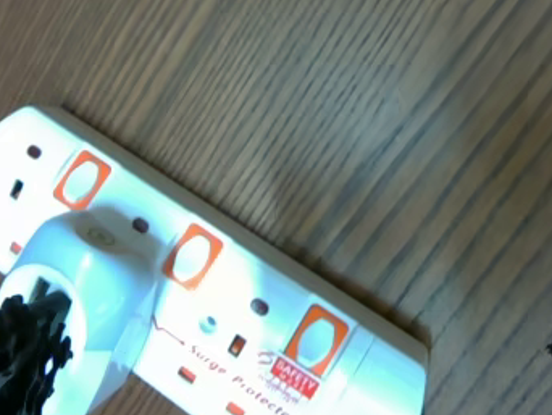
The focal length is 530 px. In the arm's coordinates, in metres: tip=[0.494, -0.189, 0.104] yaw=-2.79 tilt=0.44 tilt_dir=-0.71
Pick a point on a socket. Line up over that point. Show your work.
Socket: pixel (273, 356)
Where the gripper would land: (380, 223)
Error right in the picture ~ -0.035 m
Error up in the picture ~ -0.045 m
Picture right, in the arm's axes = (cos(yaw), sin(yaw)) = (cos(-2.79), sin(-2.79)) = (-0.939, -0.344)
Picture up, in the arm's axes = (-sin(yaw), cos(yaw)) = (0.344, -0.939)
Move = error right * picture right + error up * picture up = -0.035 * (-0.939, -0.344) + (-0.045) * (0.344, -0.939) = (0.017, 0.054) m
Goal = tip + move = (0.494, -0.189) + (0.017, 0.054) = (0.511, -0.135) m
Length of the move = sqrt(0.017**2 + 0.054**2) = 0.057 m
Already lined up (within 0.02 m)? 0.057 >= 0.02, so no
